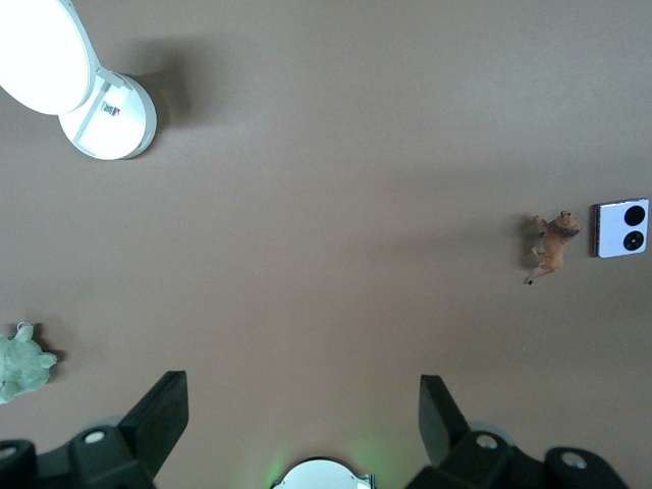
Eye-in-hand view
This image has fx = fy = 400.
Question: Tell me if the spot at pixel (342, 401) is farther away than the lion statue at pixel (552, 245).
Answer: Yes

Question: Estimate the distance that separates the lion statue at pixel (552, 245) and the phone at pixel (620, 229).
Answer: 12.3cm

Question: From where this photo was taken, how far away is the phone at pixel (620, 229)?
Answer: 59.4cm

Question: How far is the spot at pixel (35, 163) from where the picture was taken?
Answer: 57.5cm

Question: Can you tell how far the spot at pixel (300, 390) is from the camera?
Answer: 67.9cm

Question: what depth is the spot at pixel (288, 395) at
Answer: 68.1cm

